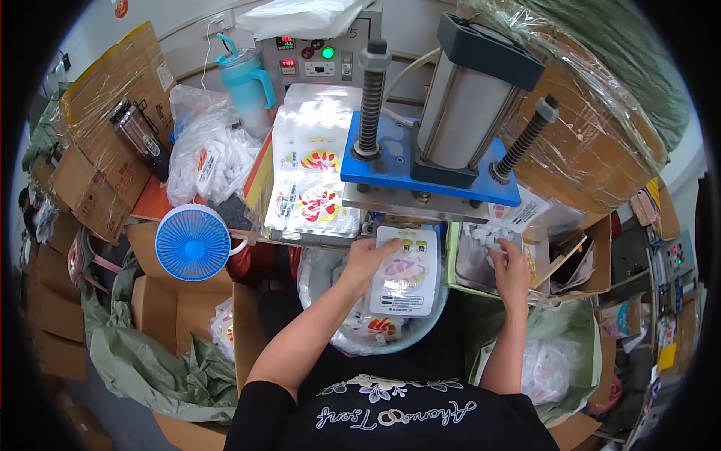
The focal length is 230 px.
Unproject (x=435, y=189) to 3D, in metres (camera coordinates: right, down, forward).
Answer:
(0.082, -0.046, 0.252)

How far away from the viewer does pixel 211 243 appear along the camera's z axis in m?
0.400

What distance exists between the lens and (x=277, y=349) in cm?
28.4

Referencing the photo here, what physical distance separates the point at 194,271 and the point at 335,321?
31.7 centimetres

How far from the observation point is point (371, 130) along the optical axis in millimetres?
227

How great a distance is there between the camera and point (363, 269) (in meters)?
0.352

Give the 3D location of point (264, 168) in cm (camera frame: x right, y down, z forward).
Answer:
(-21.7, -13.1, 45.6)

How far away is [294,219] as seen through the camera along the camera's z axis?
1.467 ft

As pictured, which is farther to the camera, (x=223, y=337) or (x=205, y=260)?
(x=223, y=337)

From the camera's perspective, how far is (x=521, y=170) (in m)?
0.331

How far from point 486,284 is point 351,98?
1.724 feet

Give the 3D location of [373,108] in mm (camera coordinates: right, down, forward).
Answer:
(9, -117, 202)

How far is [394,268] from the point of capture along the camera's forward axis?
15.34 inches

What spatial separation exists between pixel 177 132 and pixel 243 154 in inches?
10.78

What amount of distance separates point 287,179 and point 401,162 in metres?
0.298

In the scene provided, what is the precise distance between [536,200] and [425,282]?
0.272 metres

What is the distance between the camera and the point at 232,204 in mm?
485

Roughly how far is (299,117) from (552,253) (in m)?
0.681

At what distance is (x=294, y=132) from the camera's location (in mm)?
474

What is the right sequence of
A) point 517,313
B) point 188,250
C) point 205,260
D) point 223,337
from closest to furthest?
point 517,313, point 188,250, point 205,260, point 223,337

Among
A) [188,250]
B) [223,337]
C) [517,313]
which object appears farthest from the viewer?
[223,337]

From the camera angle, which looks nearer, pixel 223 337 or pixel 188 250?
pixel 188 250
